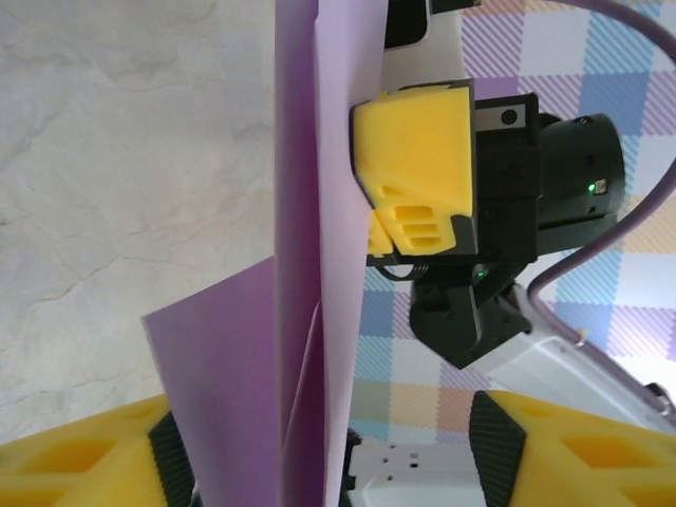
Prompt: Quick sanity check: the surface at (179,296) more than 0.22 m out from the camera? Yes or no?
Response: yes

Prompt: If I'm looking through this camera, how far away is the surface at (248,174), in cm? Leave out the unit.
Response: 48.9

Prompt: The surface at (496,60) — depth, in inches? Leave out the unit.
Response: 24.0

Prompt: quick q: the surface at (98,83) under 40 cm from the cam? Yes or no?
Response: yes

